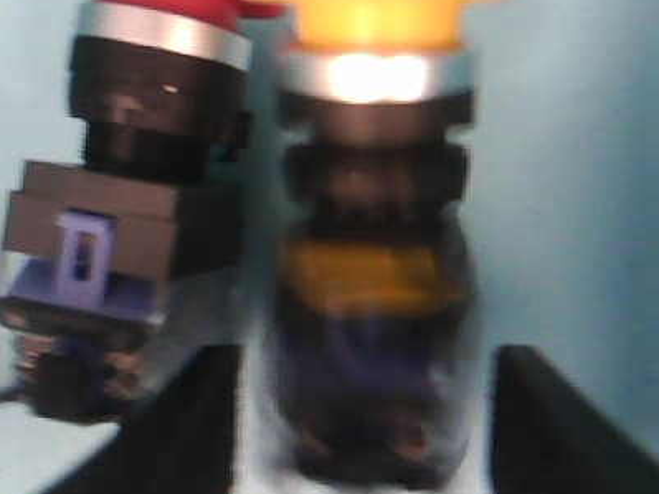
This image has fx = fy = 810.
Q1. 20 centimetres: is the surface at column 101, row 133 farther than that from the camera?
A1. No.

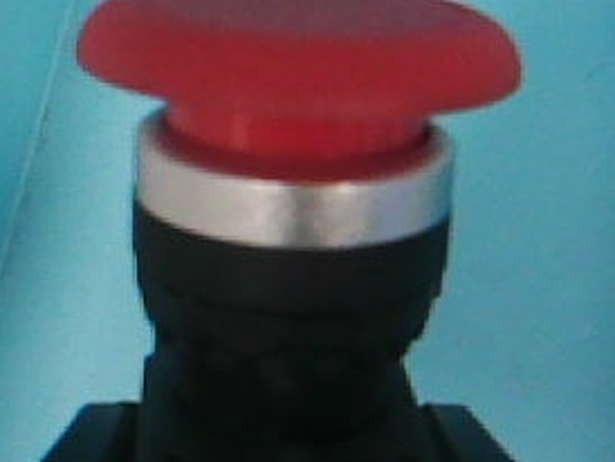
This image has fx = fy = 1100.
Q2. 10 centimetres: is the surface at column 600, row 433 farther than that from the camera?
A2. Yes.

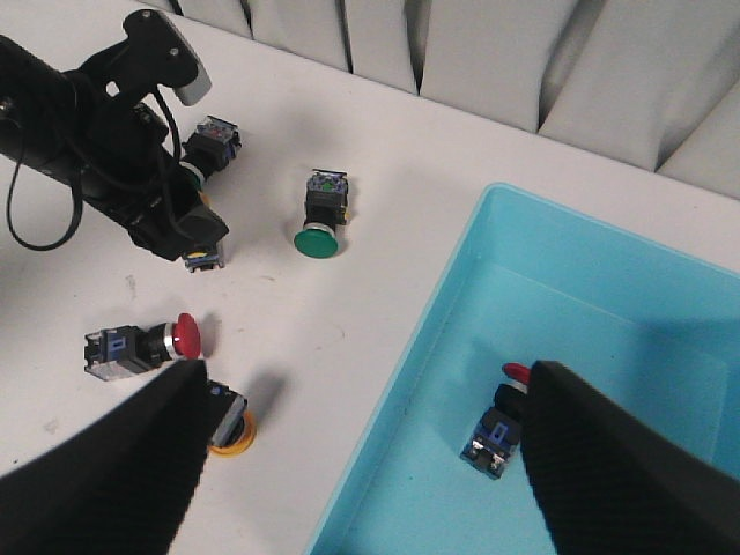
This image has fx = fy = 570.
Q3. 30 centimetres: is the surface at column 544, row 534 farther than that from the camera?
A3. Yes.

